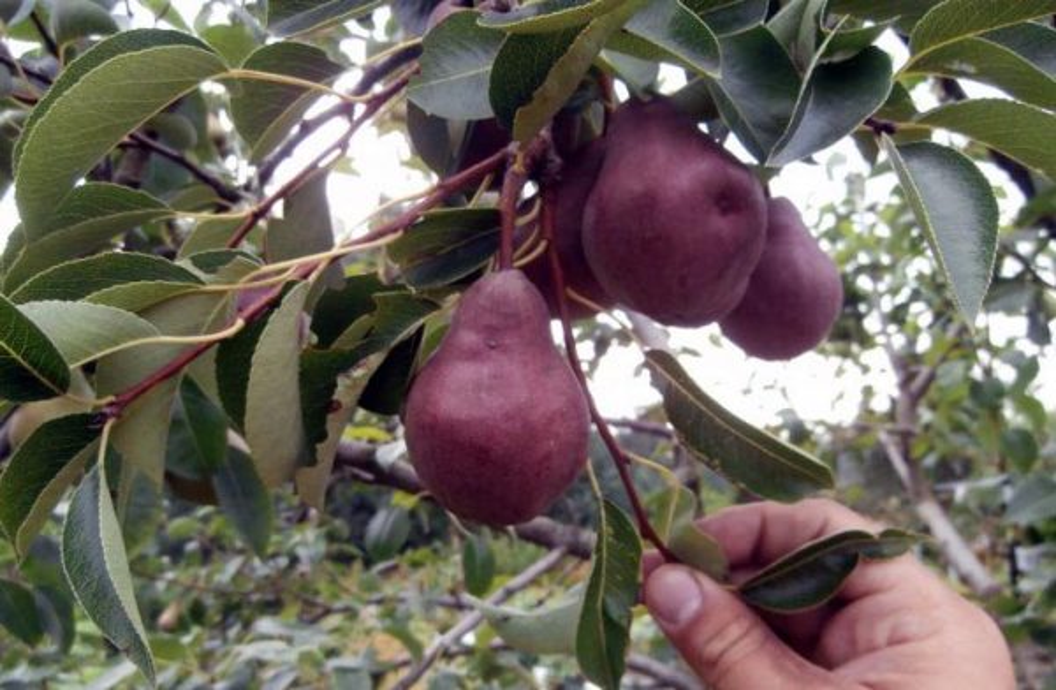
<question>The red pear located at (497,409): how wide, in centimetres? Format: JSON</question>
<answer>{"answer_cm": 5.2}</answer>
<question>Tell me how long the red pear located at (497,409) is, end to end. (Unit: centimetres) Format: JSON</question>
<answer>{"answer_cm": 7.2}</answer>
<question>Tell me the distance between the camera and the reddish stem located at (305,271). (Unit: centimetres) Format: JSON</question>
<answer>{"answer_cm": 47.4}</answer>
